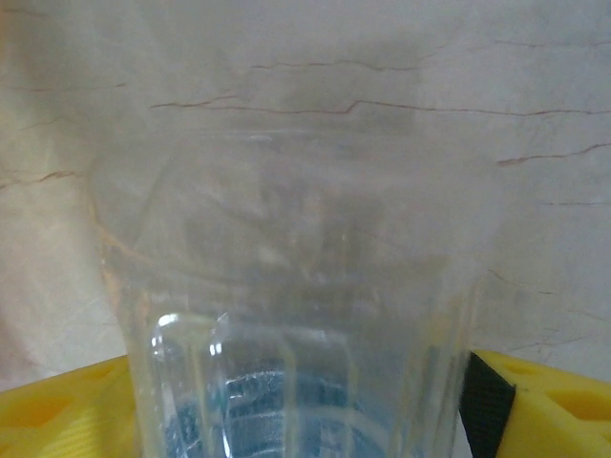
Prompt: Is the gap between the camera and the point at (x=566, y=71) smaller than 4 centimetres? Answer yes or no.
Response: No

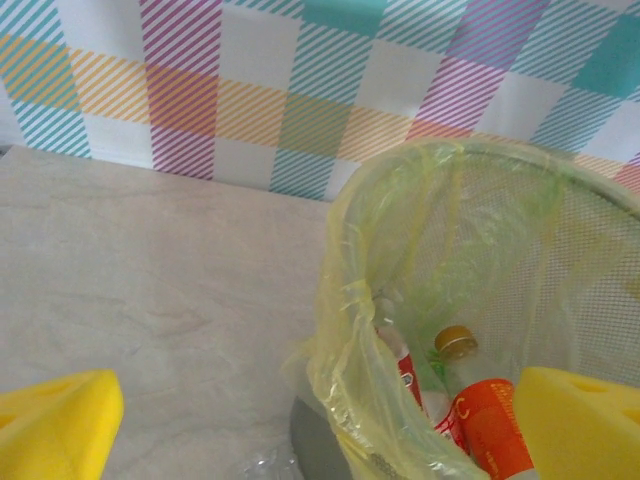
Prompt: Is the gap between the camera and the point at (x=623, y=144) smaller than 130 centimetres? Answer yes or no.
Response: Yes

